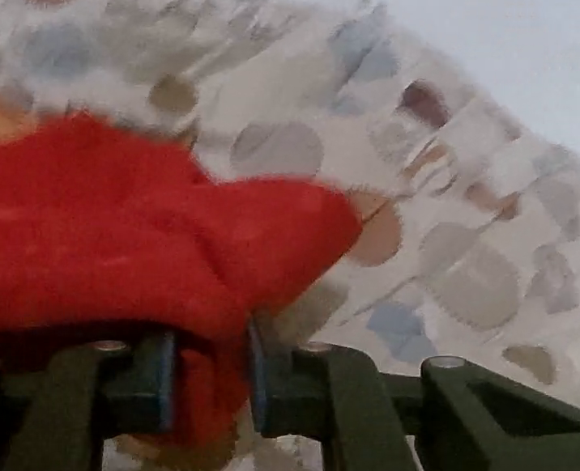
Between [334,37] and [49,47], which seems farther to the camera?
[334,37]

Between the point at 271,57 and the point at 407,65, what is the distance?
124 mm

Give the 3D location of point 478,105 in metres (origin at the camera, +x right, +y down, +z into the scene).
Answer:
(0.172, -0.113, 0.521)

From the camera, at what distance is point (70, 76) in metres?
0.39

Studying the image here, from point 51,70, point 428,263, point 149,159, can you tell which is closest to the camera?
point 149,159

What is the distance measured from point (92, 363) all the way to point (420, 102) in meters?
0.41

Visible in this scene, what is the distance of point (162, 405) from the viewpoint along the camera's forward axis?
95 millimetres

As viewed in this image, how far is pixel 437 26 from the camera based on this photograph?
3.901 ft

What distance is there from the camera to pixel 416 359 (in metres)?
0.29

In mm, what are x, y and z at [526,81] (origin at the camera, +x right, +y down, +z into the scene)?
(494, -305, 1156)

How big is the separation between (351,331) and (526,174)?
0.862 feet

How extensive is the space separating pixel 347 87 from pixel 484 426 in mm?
389

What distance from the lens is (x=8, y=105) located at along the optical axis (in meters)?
0.34

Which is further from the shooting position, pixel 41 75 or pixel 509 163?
pixel 509 163

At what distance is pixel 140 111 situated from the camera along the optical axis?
0.39 metres

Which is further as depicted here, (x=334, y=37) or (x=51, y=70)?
(x=334, y=37)

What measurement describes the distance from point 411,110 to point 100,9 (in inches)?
9.69

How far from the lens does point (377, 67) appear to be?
1.532 feet

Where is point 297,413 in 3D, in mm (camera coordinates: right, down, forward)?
(2, 29, 96)

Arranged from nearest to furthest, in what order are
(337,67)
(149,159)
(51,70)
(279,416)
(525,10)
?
1. (279,416)
2. (149,159)
3. (51,70)
4. (337,67)
5. (525,10)

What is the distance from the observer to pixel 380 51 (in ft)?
1.58

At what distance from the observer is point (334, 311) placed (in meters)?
0.29

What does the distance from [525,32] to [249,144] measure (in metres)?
0.97
